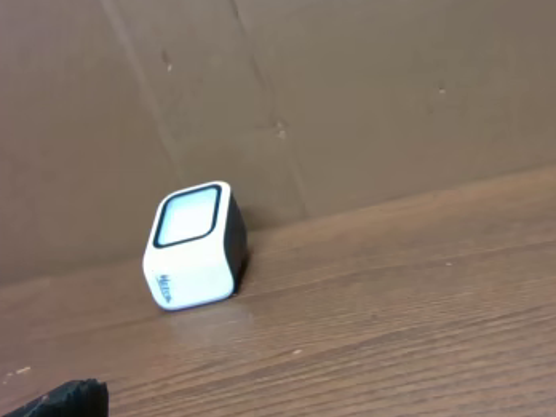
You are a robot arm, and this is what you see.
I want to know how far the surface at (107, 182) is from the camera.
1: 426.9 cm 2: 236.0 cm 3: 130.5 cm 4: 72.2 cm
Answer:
4
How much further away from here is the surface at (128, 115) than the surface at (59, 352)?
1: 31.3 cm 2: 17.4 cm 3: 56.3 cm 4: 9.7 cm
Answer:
4
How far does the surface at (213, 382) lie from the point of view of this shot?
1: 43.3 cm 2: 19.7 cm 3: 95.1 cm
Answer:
1
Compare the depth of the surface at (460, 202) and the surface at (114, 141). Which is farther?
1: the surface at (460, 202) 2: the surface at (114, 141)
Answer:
2
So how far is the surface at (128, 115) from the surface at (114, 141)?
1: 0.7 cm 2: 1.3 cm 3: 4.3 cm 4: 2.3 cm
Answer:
3
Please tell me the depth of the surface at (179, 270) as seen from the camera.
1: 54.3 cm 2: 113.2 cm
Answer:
1
